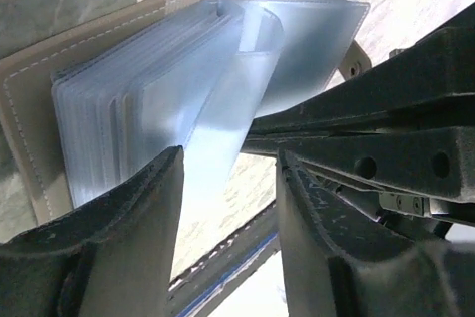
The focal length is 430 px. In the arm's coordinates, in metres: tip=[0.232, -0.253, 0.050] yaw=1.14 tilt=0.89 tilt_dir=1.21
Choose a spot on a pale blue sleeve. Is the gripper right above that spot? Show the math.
Pale blue sleeve: pixel (223, 123)
Where the gripper would land: (198, 136)
Gap right in the picture ≈ 0.012 m
Gap up in the picture ≈ -0.002 m
Picture right, in the arm's axes = (cos(yaw), sin(yaw)) = (cos(1.14), sin(1.14)) = (0.418, 0.909)
Picture up, in the arm's axes = (-sin(yaw), cos(yaw)) = (-0.909, 0.418)
Move = gap right × picture right + gap up × picture up = 0.012 × (0.418, 0.909) + (-0.002) × (-0.909, 0.418) = (0.007, 0.010) m
Target = tip + move = (0.232, -0.253) + (0.007, 0.010) = (0.239, -0.243) m
Length of the move = √(0.007² + 0.010²) = 0.012 m
Lined up (within 0.02 m)? 0.012 < 0.02, so yes
